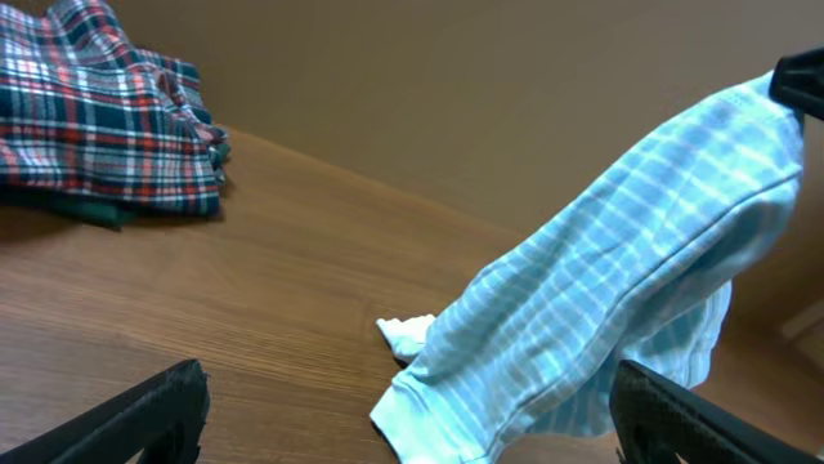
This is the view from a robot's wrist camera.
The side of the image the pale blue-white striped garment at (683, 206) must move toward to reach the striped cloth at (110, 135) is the left.
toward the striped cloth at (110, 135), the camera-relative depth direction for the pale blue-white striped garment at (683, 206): farther
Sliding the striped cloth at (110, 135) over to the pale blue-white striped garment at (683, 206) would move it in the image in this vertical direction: down.
